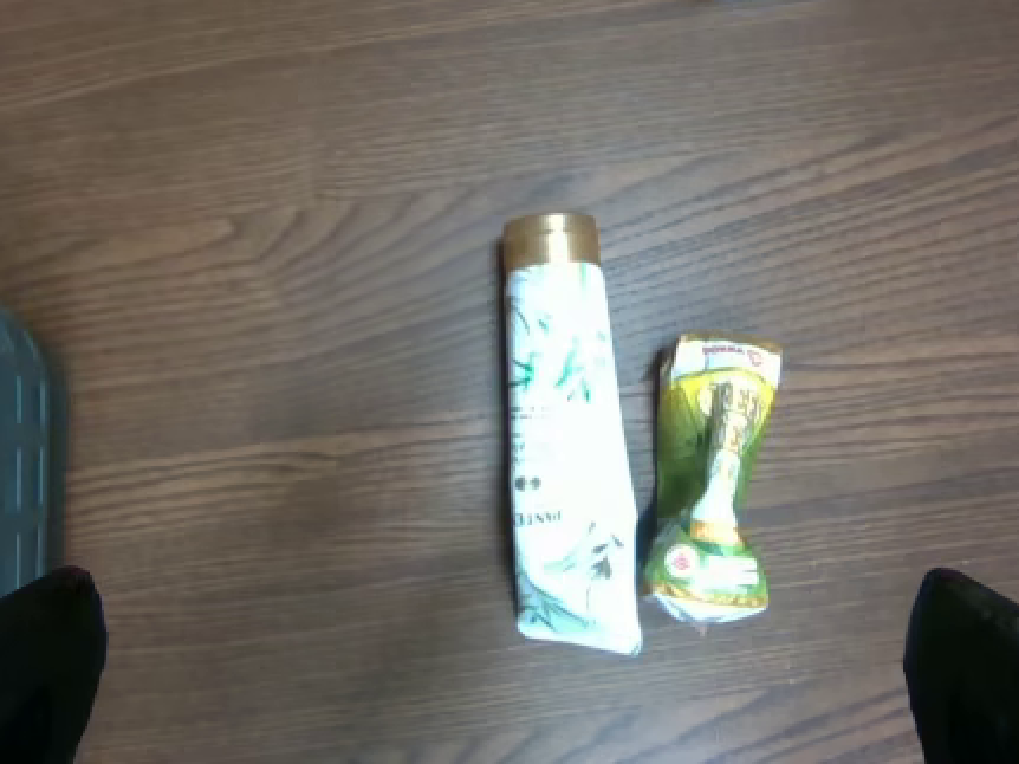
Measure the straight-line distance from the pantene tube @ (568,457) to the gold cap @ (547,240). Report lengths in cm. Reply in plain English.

approx 10.5 centimetres

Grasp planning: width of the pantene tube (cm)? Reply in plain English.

Best guess: 5.4 centimetres.

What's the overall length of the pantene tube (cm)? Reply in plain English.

I'd put the pantene tube at 20.4 centimetres.

